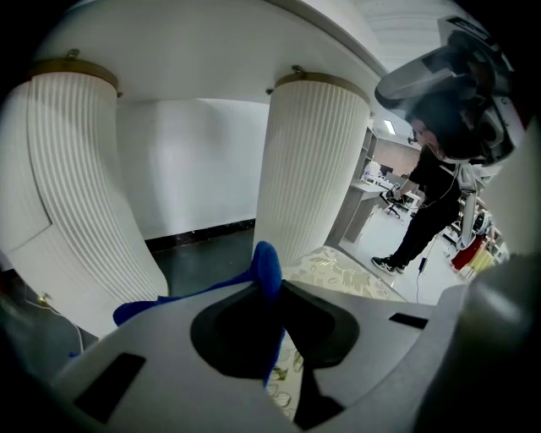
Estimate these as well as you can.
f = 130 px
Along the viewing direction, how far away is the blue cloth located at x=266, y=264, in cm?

approximately 10.3 cm

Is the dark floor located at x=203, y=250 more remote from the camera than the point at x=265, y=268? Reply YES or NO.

YES

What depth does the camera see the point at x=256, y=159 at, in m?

approximately 0.689 m

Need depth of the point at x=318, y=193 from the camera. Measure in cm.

approximately 30.0 cm

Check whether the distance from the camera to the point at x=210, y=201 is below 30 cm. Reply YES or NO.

NO

